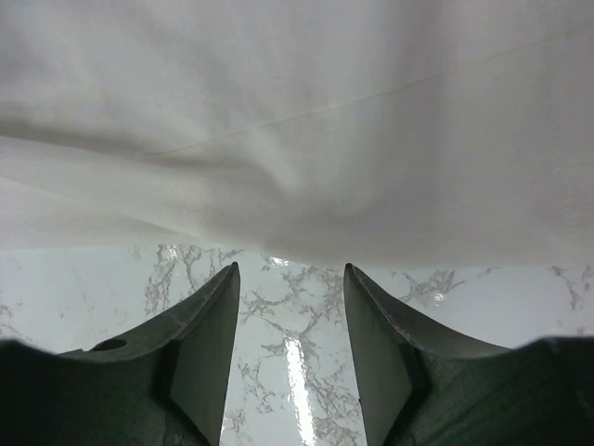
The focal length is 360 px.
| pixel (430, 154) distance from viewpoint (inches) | 6 |
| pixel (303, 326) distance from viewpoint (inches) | 8 |
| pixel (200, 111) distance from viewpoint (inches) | 7 |
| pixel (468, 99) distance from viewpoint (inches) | 6 |
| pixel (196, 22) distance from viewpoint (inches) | 6 |
